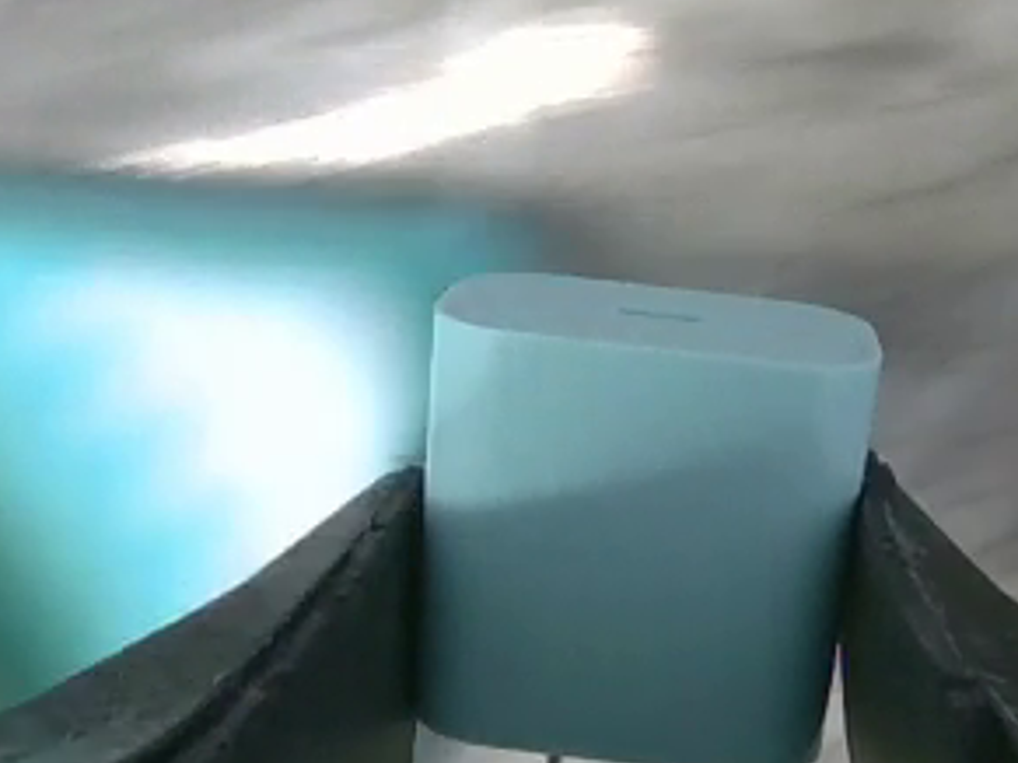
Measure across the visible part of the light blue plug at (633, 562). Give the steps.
Actual size ≈ 4.7 cm
Edge pixels: (611, 762), (663, 293)
Size in the image = sqrt((663 - 611)^2 + (762 - 293)^2) = 472 px
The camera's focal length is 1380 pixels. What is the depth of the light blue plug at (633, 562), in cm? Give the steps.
Depth = focal length * actual size / size in the image = 1380 * 4.7 / 472 = 13.7 cm
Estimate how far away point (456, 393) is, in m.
0.13
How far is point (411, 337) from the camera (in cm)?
15.4
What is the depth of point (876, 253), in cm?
18.7
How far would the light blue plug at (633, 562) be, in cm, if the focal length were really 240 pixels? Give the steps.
Depth = focal length * actual size / size in the image = 240 * 4.7 / 472 = 2.4 cm
